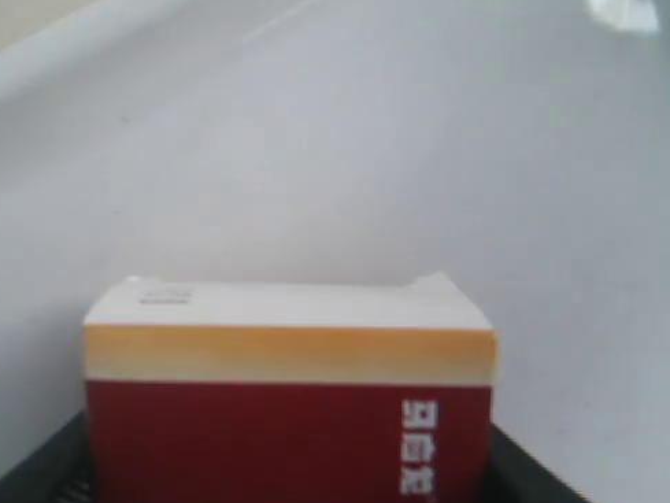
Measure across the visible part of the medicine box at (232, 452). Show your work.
Actual size ≈ 5.5 cm
Opposite edges: (92, 452), (485, 452)
Apparent size = 485 - 92 = 393 px
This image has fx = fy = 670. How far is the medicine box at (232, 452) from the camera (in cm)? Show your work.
Depth = focal length · actual size / apparent size = 670 · 5.5 / 393 = 9.4 cm
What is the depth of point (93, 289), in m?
0.129
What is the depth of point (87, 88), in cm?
12.3
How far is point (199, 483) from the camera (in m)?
0.093
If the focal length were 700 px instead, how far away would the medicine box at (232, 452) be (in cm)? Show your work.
Depth = focal length · actual size / apparent size = 700 · 5.5 / 393 = 9.8 cm
